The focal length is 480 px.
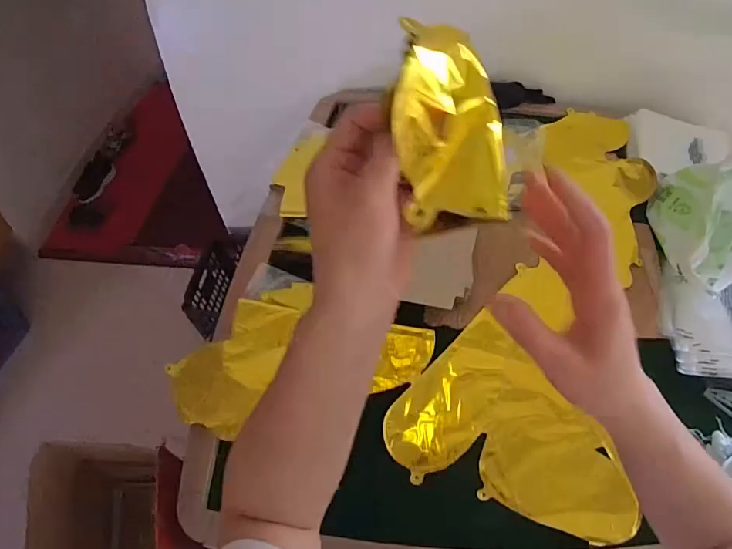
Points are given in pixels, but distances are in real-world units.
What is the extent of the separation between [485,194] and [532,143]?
0.713 meters

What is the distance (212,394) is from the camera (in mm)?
625

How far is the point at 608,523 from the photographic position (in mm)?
494

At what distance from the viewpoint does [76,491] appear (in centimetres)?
69.8

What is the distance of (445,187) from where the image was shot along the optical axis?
0.804ft

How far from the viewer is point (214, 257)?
1.658 metres

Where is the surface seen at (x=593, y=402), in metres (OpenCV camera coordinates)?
(0.125, 0.074, 0.237)

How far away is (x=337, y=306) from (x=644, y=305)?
590mm

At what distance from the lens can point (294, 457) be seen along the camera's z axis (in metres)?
0.284

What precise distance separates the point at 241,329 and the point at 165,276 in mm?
1575

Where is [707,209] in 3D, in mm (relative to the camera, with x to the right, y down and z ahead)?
(528, -104, 596)

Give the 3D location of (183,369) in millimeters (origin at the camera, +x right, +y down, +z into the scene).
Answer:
(-264, 131, 628)

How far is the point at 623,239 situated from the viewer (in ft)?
2.385

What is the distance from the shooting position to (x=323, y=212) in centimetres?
24.9

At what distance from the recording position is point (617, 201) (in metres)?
0.758
